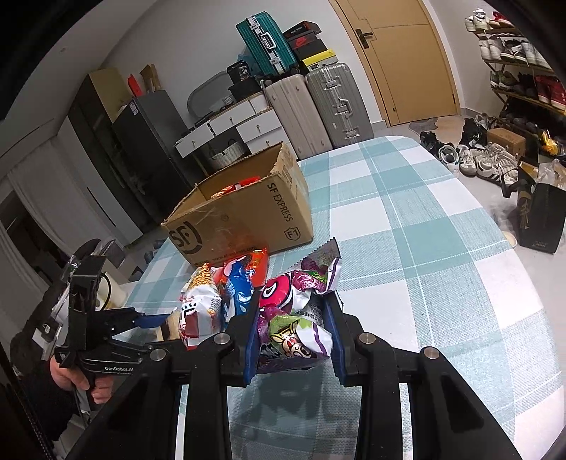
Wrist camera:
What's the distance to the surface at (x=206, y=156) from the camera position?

2.14 meters

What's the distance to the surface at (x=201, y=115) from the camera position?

2.04 meters

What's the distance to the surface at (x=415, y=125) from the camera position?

1.80 meters

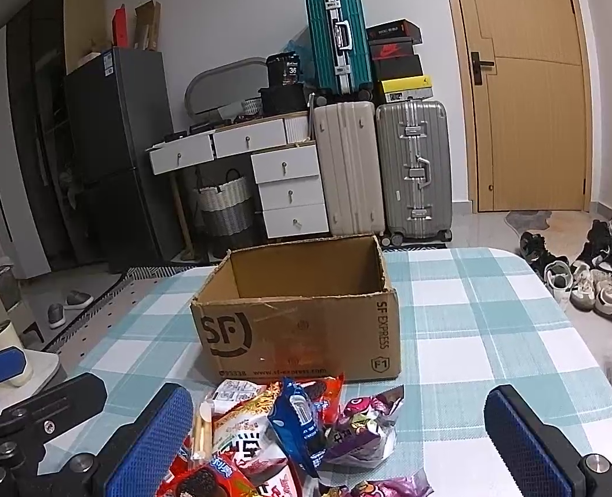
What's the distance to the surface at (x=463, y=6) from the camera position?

1.88 meters

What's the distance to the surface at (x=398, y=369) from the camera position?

0.35 meters

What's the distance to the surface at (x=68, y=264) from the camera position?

2.79 meters

